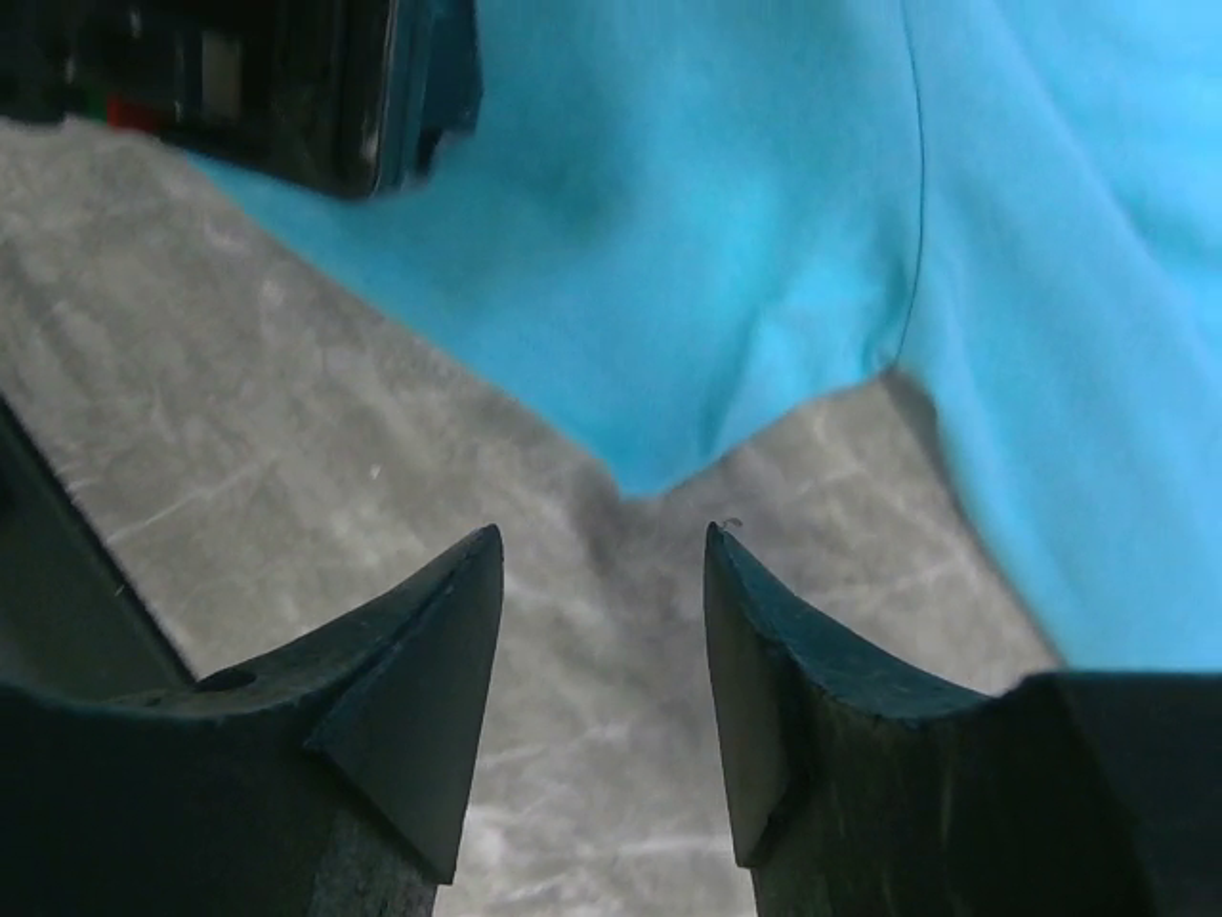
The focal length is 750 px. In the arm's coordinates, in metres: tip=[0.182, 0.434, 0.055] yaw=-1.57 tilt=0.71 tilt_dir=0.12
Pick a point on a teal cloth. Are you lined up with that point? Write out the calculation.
Teal cloth: pixel (715, 211)
Going straight down, the gripper lands at: (623, 500)
Gap right in the picture ≈ 0.021 m
Gap up in the picture ≈ 0.069 m
Picture right, in the arm's axes = (cos(yaw), sin(yaw)) = (cos(-1.57), sin(-1.57)) = (0.001, -1.000)
Picture up, in the arm's axes = (-sin(yaw), cos(yaw)) = (1.000, 0.001)
Move = gap right * picture right + gap up * picture up = 0.021 * (0.001, -1.000) + 0.069 * (1.000, 0.001) = (0.069, -0.021) m
Goal = tip + move = (0.182, 0.434) + (0.069, -0.021) = (0.251, 0.413) m
Distance to move = sqrt(0.069^2 + (-0.021)^2) = 0.072 m
Lined up (within 0.02 m)? 0.072 >= 0.02, so no
